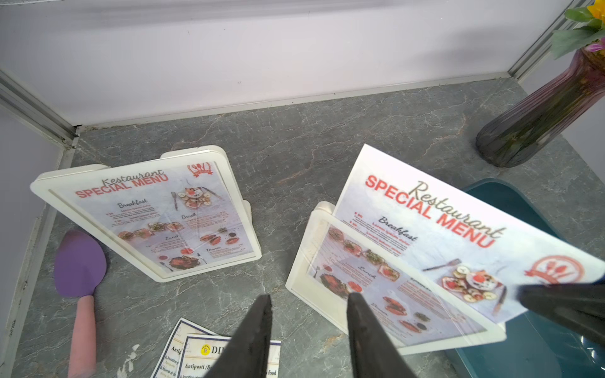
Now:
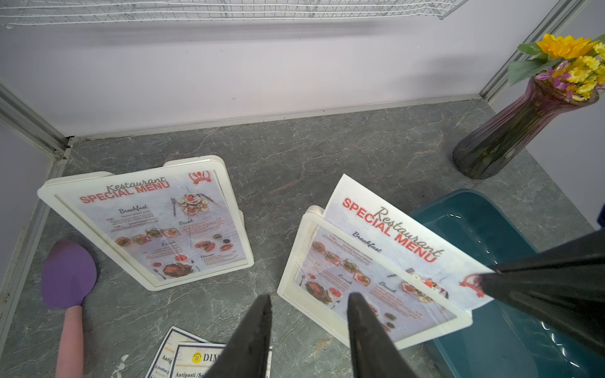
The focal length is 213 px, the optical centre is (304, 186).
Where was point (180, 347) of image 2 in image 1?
[188, 339]
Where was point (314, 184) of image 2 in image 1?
[325, 173]
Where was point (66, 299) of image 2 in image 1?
[77, 290]
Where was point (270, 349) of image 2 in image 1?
[279, 343]
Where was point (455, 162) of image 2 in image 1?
[478, 148]
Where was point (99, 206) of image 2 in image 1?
[97, 200]
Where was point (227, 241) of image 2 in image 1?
[233, 234]
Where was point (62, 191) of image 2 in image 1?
[56, 186]
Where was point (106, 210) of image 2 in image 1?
[104, 205]
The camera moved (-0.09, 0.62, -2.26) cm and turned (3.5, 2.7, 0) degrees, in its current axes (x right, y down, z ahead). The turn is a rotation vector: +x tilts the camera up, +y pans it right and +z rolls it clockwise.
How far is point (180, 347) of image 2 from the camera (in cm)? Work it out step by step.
Same point in image 1: (188, 339)
Lens distortion: small, but non-square pixels can throw off triangulation
Depth ≈ 31.5 cm
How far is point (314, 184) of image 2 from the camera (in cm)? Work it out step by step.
Same point in image 1: (325, 173)
Lens distortion: small
Corrected for the turn = (325, 173) rotated by (-3.5, -2.7, 0) degrees = (315, 186)
Parallax in y = 186 - 184 = 2 px, too small to triangulate
Depth ≈ 46.8 cm
